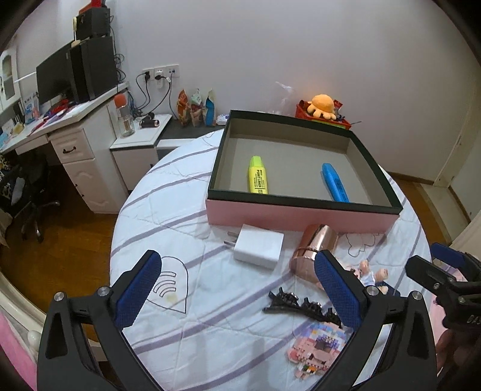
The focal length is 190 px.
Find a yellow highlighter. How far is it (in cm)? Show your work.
Pixel: (258, 177)
Edges: (248, 175), (266, 174)
Span in pixels = sqrt((266 - 248)**2 + (175 - 174)**2) = 18 px
Actual span ~ 2.8 cm
Depth = focal length * actual span / span in pixels = 190 * 2.8 / 18 = 29.6 cm
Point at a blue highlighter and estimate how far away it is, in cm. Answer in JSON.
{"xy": [333, 181], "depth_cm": 27.7}
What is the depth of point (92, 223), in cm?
101.4
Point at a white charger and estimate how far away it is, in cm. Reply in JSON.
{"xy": [256, 246], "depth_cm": 19.5}
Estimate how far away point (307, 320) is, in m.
0.153
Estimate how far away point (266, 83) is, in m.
0.988
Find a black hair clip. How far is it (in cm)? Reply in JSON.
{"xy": [284, 302], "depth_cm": 16.2}
